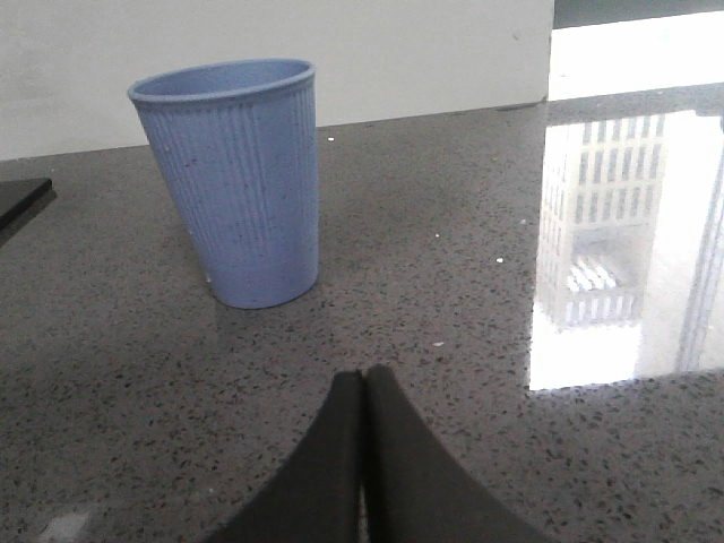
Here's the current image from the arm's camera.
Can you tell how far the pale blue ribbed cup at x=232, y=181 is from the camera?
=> 9.1 inches.
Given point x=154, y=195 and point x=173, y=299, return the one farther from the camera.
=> Point x=154, y=195.
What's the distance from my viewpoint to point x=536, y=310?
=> 9.9 inches.
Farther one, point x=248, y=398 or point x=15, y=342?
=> Point x=15, y=342.
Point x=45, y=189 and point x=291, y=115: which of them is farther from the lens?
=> Point x=45, y=189.
